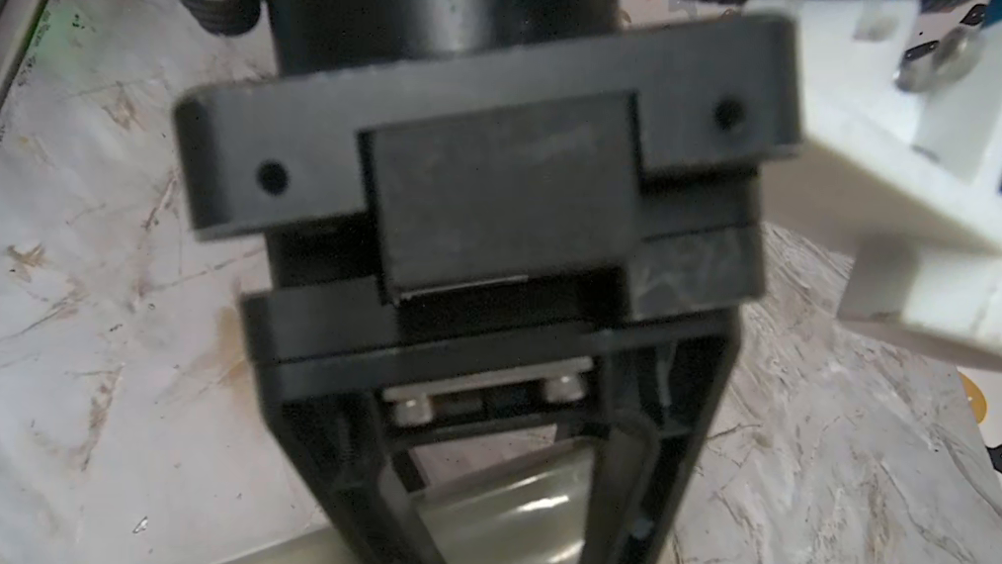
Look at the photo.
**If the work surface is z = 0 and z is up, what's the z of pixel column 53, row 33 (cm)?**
0.0 centimetres

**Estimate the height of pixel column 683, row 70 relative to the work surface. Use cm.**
21.1 centimetres

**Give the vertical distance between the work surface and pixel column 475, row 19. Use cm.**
19.3 centimetres

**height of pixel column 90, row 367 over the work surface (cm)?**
0.0 centimetres

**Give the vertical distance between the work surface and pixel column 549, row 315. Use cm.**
18.2 centimetres

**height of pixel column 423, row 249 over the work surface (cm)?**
19.2 centimetres

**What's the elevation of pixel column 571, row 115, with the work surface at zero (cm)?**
20.5 centimetres

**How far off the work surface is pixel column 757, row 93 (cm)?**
21.4 centimetres

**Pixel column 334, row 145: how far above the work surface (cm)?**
19.3 centimetres

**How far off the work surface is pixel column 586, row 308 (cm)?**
18.4 centimetres

